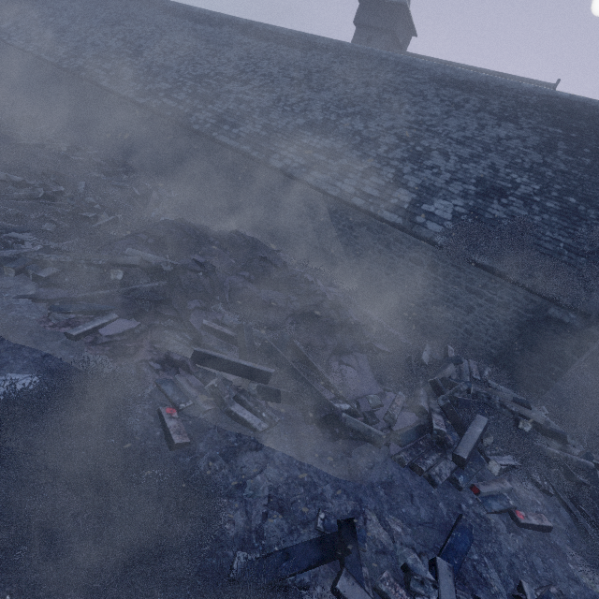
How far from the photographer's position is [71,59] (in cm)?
1814

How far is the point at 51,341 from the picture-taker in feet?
15.3

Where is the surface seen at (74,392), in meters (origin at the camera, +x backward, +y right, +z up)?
(-3.87, -2.90, -1.20)

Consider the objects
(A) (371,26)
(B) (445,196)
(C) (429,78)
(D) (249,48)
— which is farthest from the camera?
(A) (371,26)

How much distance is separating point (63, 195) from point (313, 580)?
1056 centimetres

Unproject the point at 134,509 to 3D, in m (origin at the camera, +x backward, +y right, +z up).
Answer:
(-2.93, -1.62, -2.06)

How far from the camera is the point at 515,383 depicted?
8664 mm

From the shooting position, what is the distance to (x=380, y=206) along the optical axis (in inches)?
397

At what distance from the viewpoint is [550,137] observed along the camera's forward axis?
10633 mm

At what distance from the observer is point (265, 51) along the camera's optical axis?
16297mm

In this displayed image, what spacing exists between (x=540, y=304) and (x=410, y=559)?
7.67 metres

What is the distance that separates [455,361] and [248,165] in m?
10.6

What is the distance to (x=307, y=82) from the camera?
14172mm

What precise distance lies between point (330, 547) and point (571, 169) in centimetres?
1287

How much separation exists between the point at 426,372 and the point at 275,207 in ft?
27.5

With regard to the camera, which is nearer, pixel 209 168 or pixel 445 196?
pixel 445 196

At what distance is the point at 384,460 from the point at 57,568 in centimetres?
428

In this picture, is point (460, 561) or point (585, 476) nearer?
point (460, 561)

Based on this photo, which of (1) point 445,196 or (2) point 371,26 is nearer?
(1) point 445,196

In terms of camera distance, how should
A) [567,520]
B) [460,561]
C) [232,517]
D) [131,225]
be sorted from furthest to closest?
[131,225] → [567,520] → [460,561] → [232,517]

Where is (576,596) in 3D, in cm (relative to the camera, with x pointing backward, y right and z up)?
(-412, 381, -409)

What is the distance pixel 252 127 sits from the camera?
12922 mm

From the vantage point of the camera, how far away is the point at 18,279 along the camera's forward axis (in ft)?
18.3
